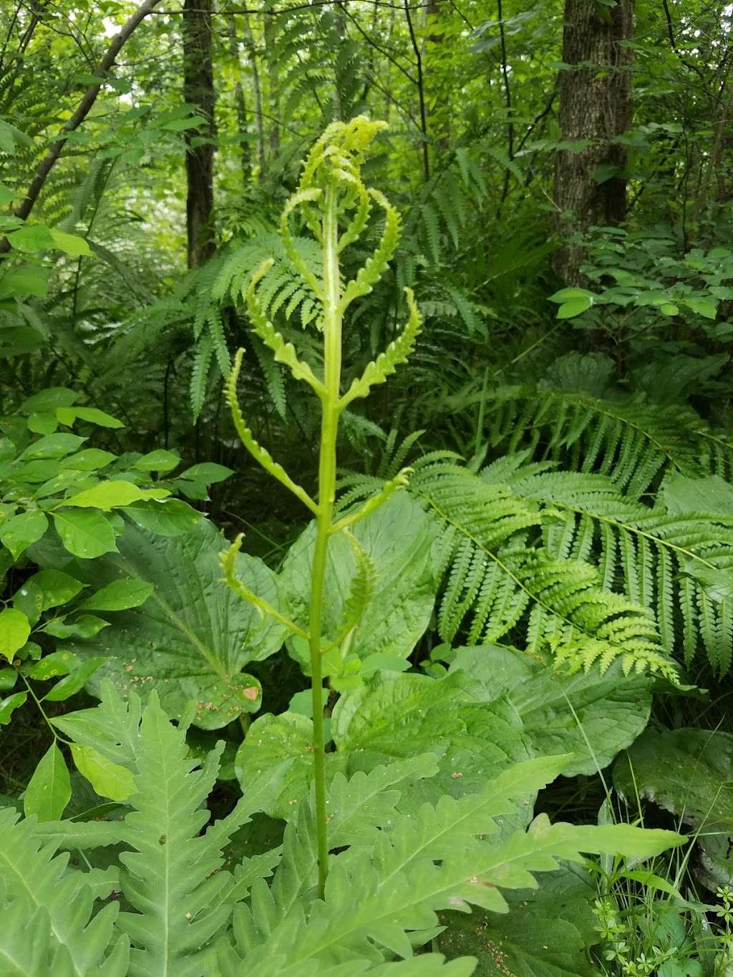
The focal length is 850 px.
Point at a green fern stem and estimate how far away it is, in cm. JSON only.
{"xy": [323, 503], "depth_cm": 54.0}
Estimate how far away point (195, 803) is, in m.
0.71
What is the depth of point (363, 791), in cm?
74.2
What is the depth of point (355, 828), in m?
0.72
